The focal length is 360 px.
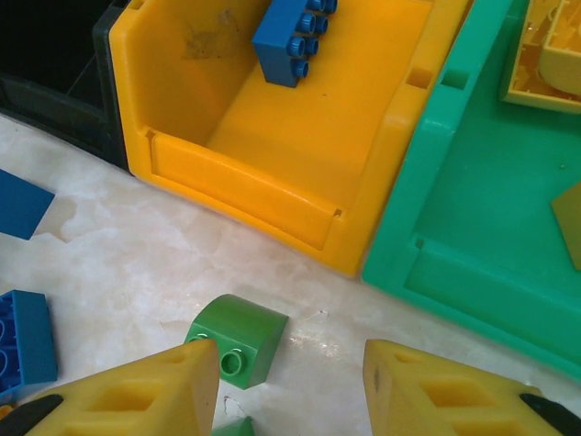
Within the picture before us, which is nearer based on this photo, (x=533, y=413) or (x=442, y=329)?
(x=533, y=413)

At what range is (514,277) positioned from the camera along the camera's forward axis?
0.378 ft

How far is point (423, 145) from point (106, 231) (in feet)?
0.591

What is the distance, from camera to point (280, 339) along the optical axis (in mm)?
168

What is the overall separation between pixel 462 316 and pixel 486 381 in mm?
61

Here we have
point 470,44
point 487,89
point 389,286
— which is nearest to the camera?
point 470,44

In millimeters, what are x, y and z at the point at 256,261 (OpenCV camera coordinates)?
(-17, 22, 183)

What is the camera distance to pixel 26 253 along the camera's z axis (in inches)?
8.38

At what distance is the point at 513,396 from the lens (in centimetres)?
6.2

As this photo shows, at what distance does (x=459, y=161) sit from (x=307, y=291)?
9.6 cm

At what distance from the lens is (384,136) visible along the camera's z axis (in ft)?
0.353

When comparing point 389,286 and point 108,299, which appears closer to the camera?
point 389,286

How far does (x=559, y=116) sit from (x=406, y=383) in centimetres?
17.0

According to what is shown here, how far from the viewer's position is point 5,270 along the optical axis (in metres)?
0.212

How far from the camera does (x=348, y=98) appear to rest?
0.654ft

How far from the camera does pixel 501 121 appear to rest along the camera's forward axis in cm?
17.6

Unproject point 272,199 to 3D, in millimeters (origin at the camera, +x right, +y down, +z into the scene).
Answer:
(-7, -7, 145)

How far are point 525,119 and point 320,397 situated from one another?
16.2 cm

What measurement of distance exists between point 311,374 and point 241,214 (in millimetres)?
78

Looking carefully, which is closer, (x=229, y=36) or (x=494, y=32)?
(x=494, y=32)

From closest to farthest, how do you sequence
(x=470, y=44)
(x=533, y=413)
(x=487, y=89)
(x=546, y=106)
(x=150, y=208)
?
(x=533, y=413) → (x=470, y=44) → (x=546, y=106) → (x=487, y=89) → (x=150, y=208)

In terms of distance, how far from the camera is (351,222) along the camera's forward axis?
0.128m

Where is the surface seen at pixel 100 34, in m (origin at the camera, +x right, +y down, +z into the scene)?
(-0.076, -0.073, 0.143)
